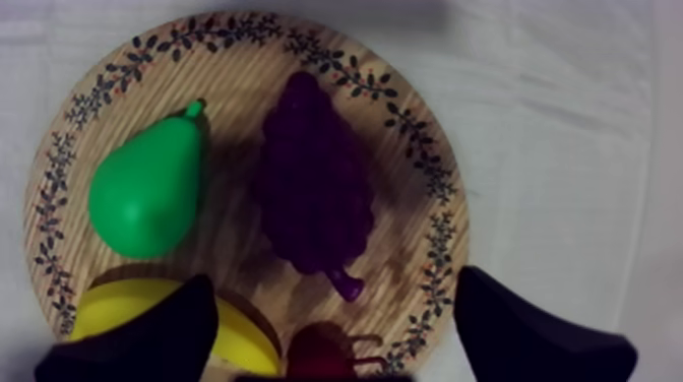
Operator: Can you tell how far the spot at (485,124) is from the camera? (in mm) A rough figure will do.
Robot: Around 266 mm.
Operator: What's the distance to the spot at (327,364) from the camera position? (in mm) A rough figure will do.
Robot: 228 mm or so.
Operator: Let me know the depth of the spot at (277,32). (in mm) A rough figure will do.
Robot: About 220 mm.
